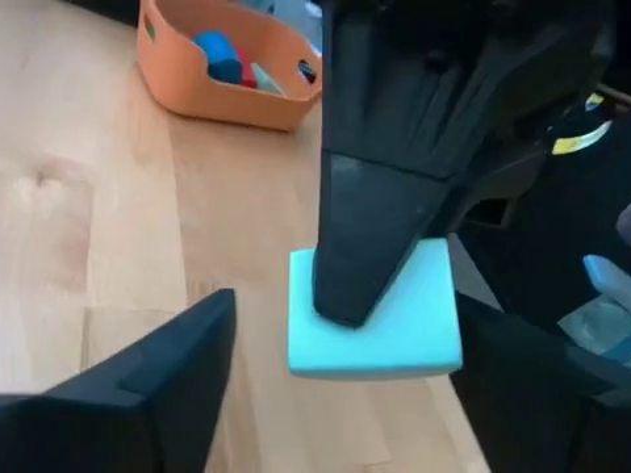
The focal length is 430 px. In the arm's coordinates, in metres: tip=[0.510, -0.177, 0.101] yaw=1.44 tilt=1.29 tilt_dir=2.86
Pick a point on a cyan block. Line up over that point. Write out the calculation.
Cyan block: at (376, 315)
Spot straight below the gripper: (333, 315)
Gap right in the picture ≈ 0.001 m
Gap up in the picture ≈ -0.012 m
Picture right, in the arm's axes = (cos(yaw), sin(yaw)) = (cos(1.44), sin(1.44)) = (0.130, 0.991)
Picture up, in the arm's axes = (-sin(yaw), cos(yaw)) = (-0.991, 0.130)
Move = gap right × picture right + gap up × picture up = 0.001 × (0.130, 0.991) + (-0.012) × (-0.991, 0.130) = (0.012, -0.001) m
Goal = tip + move = (0.510, -0.177) + (0.012, -0.001) = (0.522, -0.178) m
Length of the move = √(0.012² + (-0.001)²) = 0.012 m
Already lined up (within 0.02 m)? 0.012 < 0.02, so yes
